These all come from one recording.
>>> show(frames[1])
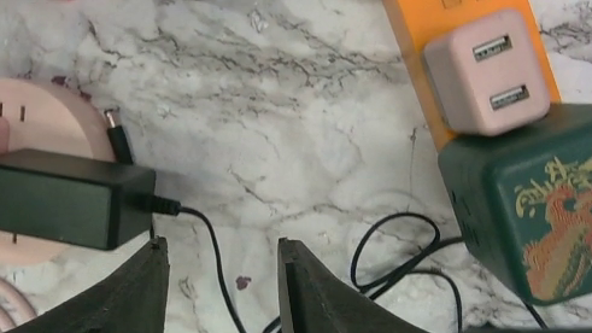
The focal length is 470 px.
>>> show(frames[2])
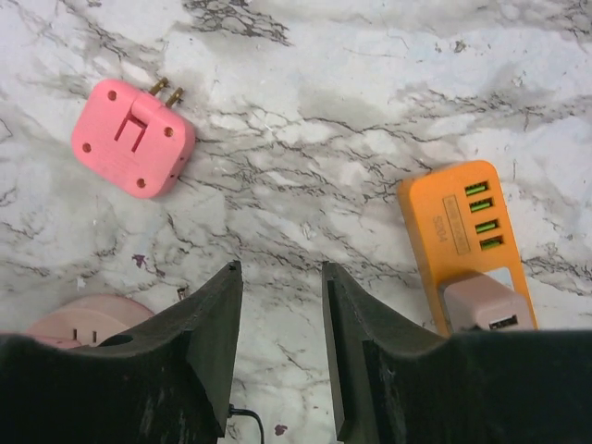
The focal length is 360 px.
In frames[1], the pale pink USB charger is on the right.
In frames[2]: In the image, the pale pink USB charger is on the left.
